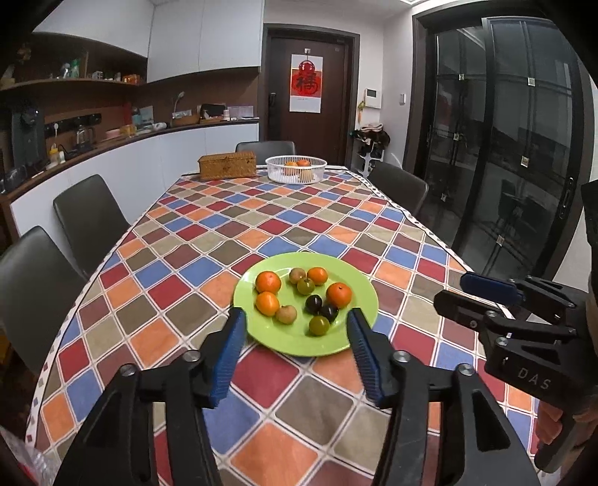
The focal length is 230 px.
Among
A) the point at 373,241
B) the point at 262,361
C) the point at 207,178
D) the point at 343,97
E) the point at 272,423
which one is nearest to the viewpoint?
the point at 272,423

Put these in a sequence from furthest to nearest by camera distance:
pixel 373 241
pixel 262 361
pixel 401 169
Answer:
pixel 401 169, pixel 373 241, pixel 262 361

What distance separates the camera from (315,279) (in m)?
0.37

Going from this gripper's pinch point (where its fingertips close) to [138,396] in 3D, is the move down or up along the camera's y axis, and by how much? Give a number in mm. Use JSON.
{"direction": "down", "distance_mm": 17}

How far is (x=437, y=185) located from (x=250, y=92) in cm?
185.6

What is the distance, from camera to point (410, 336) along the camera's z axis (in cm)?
29.9

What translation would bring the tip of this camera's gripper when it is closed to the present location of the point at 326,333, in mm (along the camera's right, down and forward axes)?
(40, 73, 166)

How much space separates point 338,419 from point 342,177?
98.4cm

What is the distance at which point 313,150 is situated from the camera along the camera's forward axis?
92.60 inches

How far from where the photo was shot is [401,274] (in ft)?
1.38

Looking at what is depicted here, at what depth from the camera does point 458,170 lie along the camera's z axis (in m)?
1.29

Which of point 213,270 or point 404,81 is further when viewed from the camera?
point 404,81

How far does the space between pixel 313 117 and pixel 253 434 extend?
2564 mm

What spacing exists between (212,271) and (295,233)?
8.54 inches

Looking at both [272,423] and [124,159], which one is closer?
[272,423]

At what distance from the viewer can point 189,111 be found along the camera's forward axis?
1.69m

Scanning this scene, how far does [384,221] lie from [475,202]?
106.3 centimetres

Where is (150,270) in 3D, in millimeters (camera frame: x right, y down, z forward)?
(-299, 34, 401)

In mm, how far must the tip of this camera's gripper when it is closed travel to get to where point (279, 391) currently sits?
161

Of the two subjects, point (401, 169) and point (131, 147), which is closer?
point (401, 169)

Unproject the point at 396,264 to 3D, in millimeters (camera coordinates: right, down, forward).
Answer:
(210, 21, 451)

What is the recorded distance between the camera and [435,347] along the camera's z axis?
10.89 inches

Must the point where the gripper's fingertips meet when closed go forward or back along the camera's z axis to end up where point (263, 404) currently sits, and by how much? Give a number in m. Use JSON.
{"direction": "forward", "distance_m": 0.085}

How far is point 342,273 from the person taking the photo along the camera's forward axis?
1.301 ft

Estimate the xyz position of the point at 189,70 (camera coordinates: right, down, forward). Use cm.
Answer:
(-87.7, -150.9, 127.9)

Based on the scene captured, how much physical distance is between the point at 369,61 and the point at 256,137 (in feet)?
4.88

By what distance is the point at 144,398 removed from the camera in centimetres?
6.1
